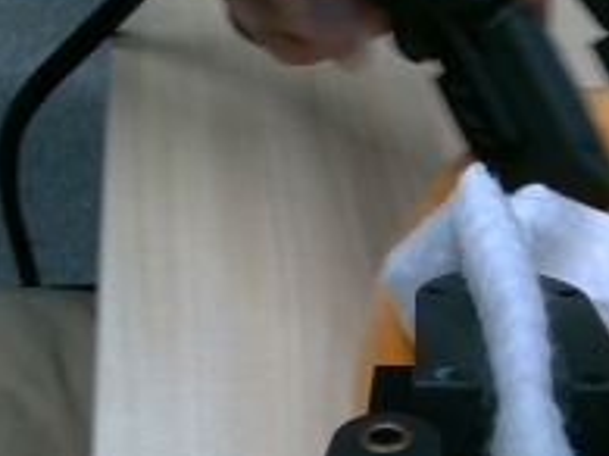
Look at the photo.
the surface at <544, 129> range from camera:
11.3 centimetres
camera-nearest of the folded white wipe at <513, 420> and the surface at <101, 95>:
the folded white wipe at <513, 420>
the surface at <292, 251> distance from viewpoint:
22.8 centimetres
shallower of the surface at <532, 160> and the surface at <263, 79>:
the surface at <532, 160>
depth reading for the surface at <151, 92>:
28.2 centimetres
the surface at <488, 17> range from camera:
11.4 centimetres
